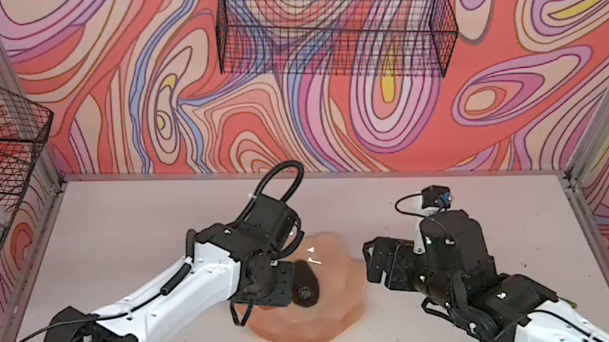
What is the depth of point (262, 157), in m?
1.247
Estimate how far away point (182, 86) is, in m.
1.102
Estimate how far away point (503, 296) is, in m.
0.596
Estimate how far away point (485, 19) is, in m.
1.010
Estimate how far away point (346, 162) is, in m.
1.262
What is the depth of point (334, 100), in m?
1.138
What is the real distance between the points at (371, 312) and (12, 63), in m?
0.824
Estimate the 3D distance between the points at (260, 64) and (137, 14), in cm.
24.3
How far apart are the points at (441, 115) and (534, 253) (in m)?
0.346
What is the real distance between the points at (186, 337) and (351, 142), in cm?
56.2
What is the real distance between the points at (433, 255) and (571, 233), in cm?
66.1
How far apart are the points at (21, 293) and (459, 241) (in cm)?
87.8
